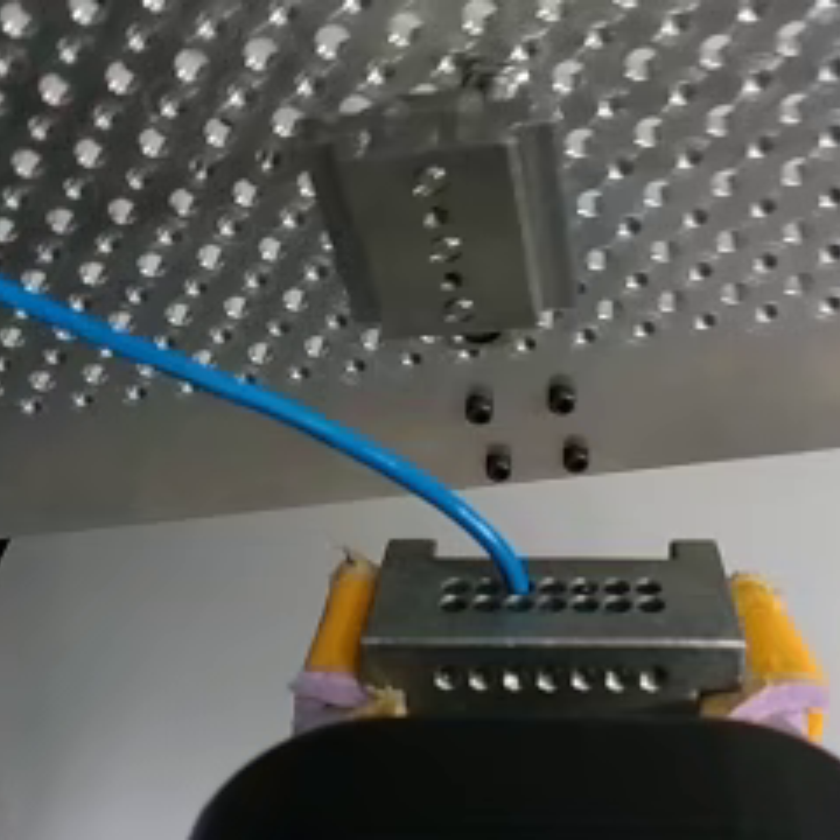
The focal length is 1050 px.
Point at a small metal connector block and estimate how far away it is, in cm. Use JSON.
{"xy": [621, 638], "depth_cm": 11.1}
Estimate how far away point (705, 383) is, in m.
0.36
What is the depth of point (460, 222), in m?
0.19
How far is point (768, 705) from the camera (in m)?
0.11
